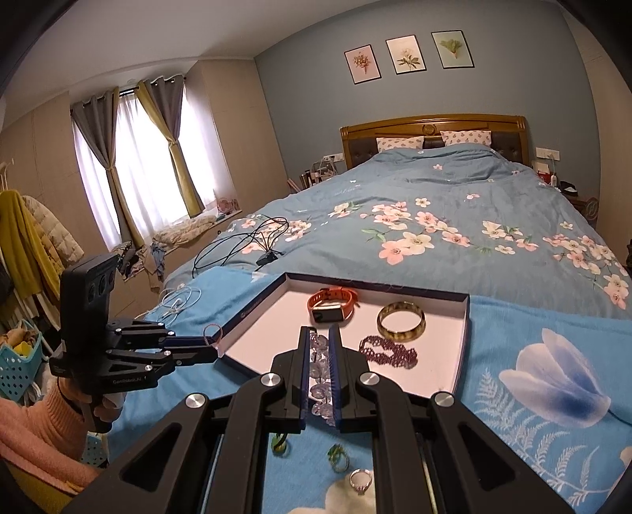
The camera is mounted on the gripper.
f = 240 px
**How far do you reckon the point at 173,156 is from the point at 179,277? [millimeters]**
1885 millimetres.

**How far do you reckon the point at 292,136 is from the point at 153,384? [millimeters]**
2983 millimetres.

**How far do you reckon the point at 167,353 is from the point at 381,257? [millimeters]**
476 millimetres.

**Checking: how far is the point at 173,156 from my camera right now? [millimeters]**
2028 millimetres.

